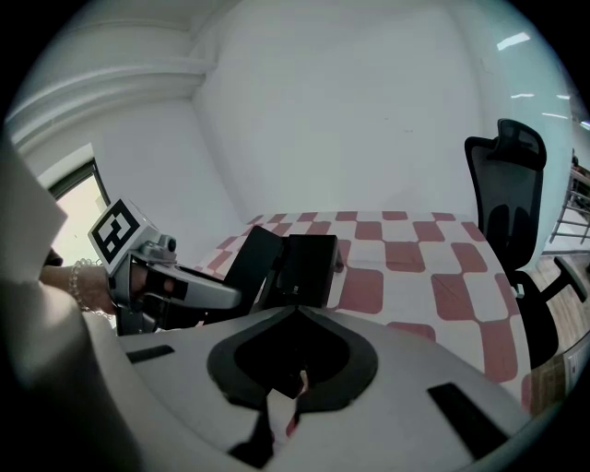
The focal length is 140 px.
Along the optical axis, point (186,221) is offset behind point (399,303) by thirty-six inches.
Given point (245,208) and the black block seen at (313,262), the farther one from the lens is point (245,208).
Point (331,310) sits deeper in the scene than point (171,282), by four inches.
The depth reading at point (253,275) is six inches.
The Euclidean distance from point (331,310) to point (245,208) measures fifty-eight inches.
